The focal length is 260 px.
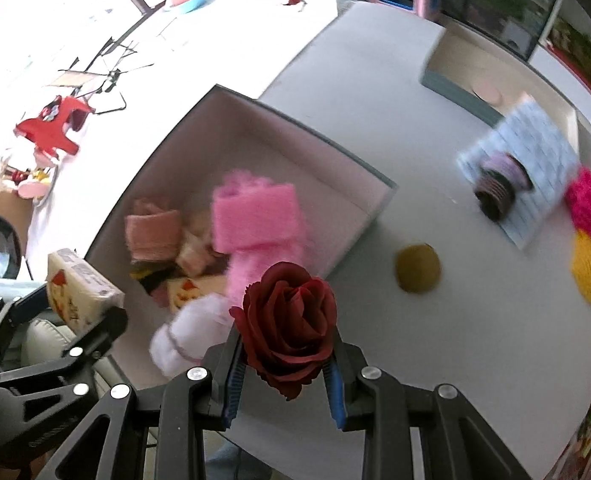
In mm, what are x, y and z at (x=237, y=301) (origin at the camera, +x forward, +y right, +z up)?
(197, -45, -47)

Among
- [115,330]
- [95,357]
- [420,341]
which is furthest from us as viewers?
[420,341]

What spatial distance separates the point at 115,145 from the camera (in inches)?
42.07

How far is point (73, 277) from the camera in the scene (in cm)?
11.8

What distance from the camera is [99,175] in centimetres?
105.1

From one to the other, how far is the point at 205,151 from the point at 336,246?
0.174 m

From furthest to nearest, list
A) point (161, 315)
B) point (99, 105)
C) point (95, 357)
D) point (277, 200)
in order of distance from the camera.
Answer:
point (99, 105) → point (161, 315) → point (277, 200) → point (95, 357)

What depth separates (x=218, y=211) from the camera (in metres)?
0.193

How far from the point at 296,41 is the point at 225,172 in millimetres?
258

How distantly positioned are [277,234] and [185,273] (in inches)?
4.62

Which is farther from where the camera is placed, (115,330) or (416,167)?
(416,167)

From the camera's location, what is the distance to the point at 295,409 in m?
0.229

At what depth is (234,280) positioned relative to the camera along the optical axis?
20.1 centimetres

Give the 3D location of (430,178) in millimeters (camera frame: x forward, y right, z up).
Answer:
(254, 147, 69)

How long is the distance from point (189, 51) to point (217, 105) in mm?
1427

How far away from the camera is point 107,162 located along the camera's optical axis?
1.056 metres

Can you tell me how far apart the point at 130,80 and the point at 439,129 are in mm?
1776

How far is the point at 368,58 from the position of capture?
0.300 metres

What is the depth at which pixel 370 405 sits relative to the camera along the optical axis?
0.064 metres

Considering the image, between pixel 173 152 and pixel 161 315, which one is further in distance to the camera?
pixel 161 315

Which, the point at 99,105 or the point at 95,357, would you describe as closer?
the point at 95,357

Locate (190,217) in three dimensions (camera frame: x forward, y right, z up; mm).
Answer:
(243, -103, 23)

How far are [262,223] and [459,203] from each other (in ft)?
0.694
